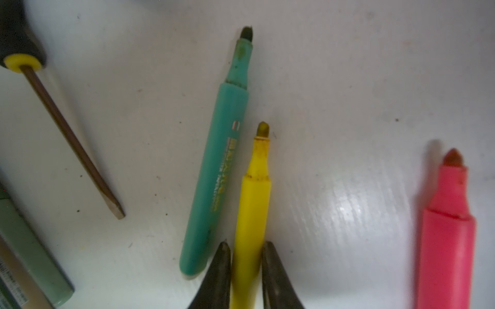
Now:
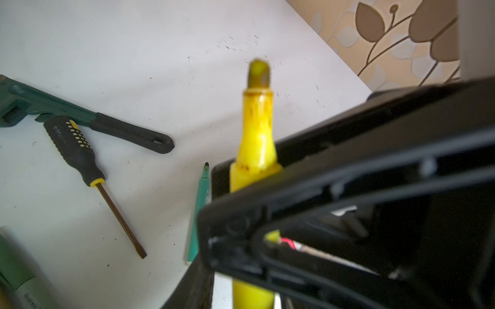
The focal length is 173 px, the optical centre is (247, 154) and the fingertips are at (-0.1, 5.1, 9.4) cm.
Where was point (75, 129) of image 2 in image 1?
out of view
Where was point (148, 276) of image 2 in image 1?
[129, 248]
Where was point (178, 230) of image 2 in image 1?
[173, 192]
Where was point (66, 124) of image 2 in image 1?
out of view
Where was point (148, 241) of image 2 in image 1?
[126, 194]
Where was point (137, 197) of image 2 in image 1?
[102, 107]
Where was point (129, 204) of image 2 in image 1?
[91, 117]
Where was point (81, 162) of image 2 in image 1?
out of view
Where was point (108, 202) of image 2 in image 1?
[49, 108]
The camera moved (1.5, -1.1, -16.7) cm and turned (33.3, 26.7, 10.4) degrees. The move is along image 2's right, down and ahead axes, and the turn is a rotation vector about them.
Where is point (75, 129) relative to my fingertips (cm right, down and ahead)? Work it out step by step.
Match in image 1: out of view, so can't triangulate
Depth ≈ 20.8 cm
Right of the camera ≈ -20.8 cm
Down from the camera ≈ -2.8 cm
From the fingertips = (right, down, depth) - fingertips = (-20.8, -2.8, 20.8) - (-0.1, 5.1, 9.4) = (-20.7, -7.9, 11.4) cm
Between the fingers? no
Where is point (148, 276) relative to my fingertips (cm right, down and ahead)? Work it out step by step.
Match in image 1: (129, 248)
Lens distortion: small
Without the rotation = (129, 248) rotated by (-33.3, -26.7, -10.4) degrees = (-690, 1350)
Parallax in y = 1350 - 276 = 1074 px
Pixels from centre = 1350 - 154 = 1196 px
Depth = (focal length · move down - pixels from centre · move ahead) / parallax = (173 · (-1.1) - 1196 · (-16.7)) / 1074 = (-190.3 - (-19973.2)) / 1074 = 19782.9 / 1074 = 18.4 cm
Right of the camera ≈ -10.6 cm
Down from the camera ≈ 12.2 cm
From the fingertips = (right, down, depth) - fingertips = (-10.6, 12.2, 18.4) - (-0.1, 5.1, 9.4) = (-10.5, 7.1, 9.0) cm
Between the fingers? no
